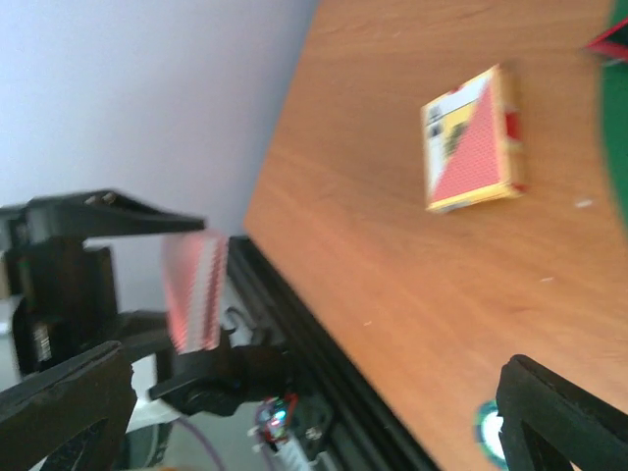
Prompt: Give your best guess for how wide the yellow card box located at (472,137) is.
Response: Approximately 7.0 cm.

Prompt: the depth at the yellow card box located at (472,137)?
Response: Close to 27.4 cm.

